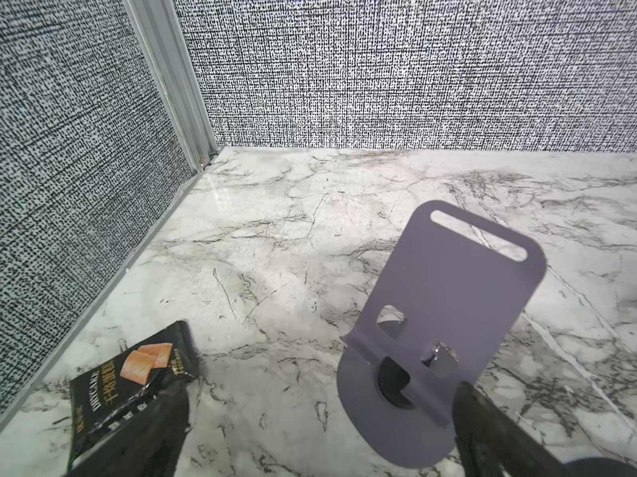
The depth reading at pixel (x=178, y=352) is 7 in.
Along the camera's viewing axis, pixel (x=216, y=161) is 15 in out.
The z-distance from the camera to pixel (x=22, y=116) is 9 in.
